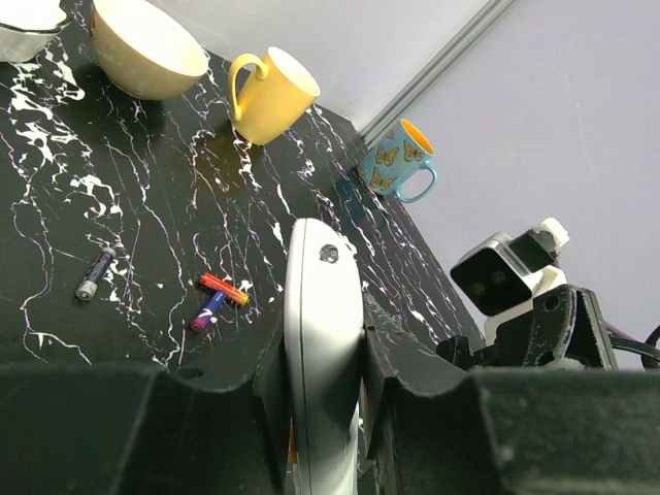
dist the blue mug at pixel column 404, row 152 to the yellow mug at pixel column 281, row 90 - 10.6 inches
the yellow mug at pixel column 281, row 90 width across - 4.5 inches
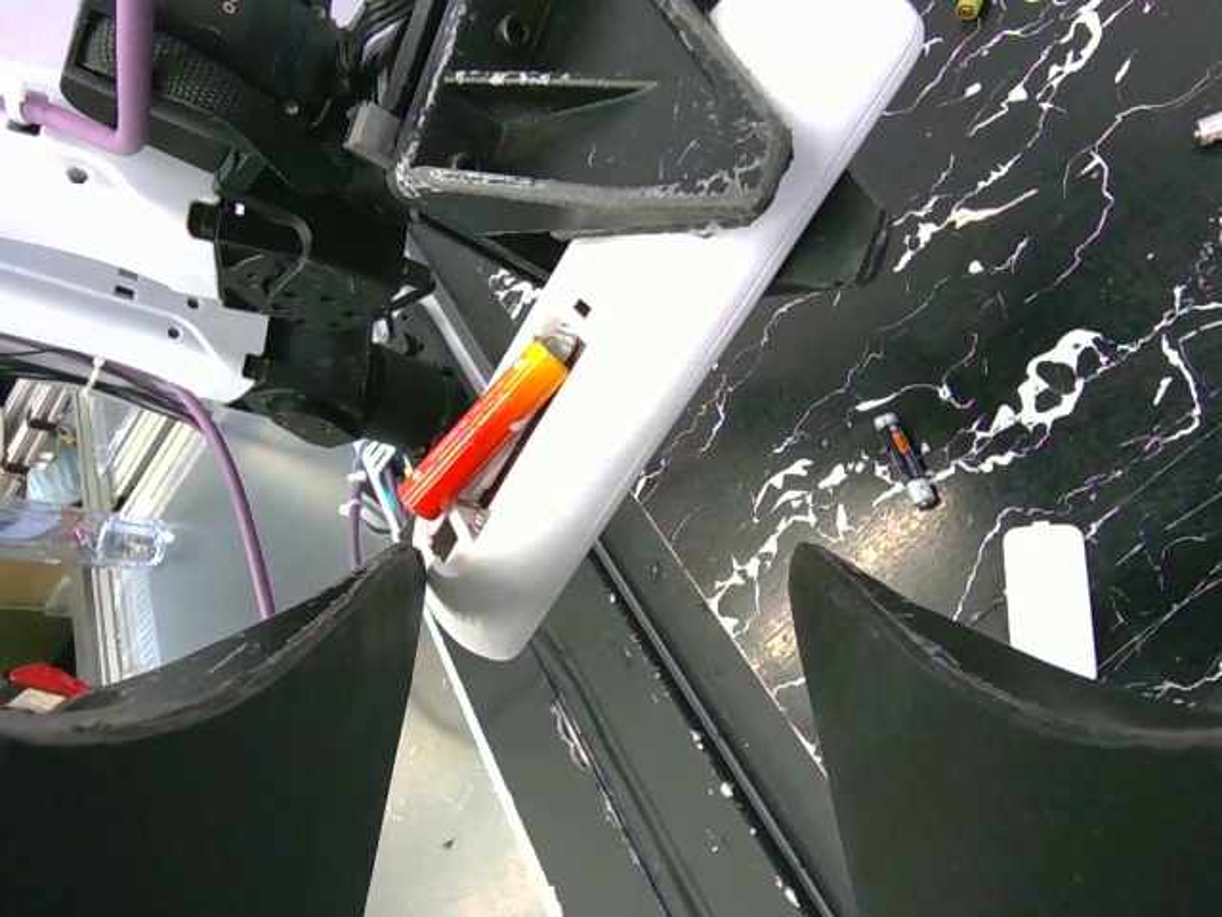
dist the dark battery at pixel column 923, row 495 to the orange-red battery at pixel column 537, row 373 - 8.8 inches
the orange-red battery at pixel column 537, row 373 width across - 0.4 inches
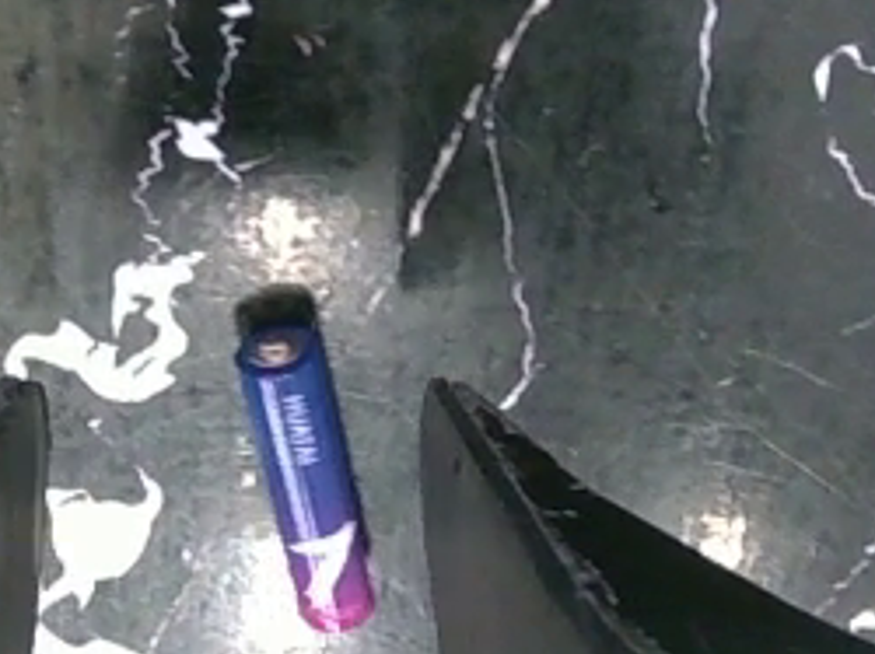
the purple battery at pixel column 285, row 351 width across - 0.4 inches
